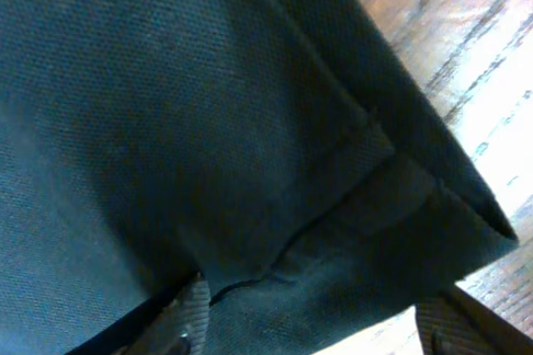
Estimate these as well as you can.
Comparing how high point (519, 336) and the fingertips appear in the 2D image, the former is lower.
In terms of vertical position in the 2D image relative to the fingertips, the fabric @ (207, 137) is further up.
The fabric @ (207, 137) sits 5.0 centimetres from the gripper's fingertips.
